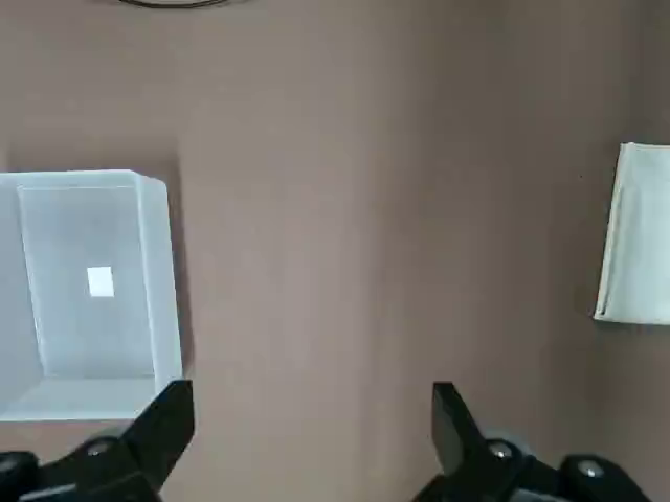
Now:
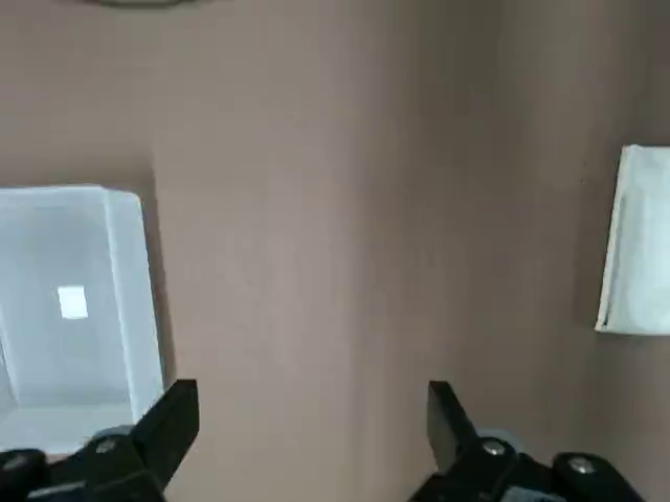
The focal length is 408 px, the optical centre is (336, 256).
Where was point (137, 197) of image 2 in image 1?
[164, 184]
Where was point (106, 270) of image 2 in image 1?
[133, 252]
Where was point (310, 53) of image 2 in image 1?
[328, 54]
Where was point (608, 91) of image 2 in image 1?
[608, 93]
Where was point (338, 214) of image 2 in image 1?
[351, 204]
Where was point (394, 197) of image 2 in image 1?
[404, 188]
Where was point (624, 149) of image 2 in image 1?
[622, 146]
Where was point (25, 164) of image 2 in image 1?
[63, 152]
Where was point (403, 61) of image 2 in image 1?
[415, 62]
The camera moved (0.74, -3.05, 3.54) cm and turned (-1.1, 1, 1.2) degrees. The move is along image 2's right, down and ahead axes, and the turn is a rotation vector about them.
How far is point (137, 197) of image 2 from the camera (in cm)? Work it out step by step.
Same point in image 1: (164, 184)
Lens distortion: small
With the camera's turn undone = (164, 184) rotated by (1.1, -1, -1.2) degrees = (153, 179)
Disparity in y = 179 - 197 = -18 px
Pixels from centre = 179 - 256 = -77 px
Depth = (focal length * move down - pixels from centre * move ahead) / disparity = (408 * (-3.05) - (-77) * 3.54) / (-18) = (-1244.4 - (-272.58)) / (-18) = -971.82 / (-18) = 54.0 cm
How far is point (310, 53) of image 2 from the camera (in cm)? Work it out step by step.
Same point in image 1: (328, 54)
Lens distortion: small
With the camera's turn undone = (328, 54) rotated by (1.1, -1, -1.2) degrees = (316, 44)
Disparity in y = 44 - 53 = -9 px, too small to triangulate
Depth by eye: about 52.6 cm
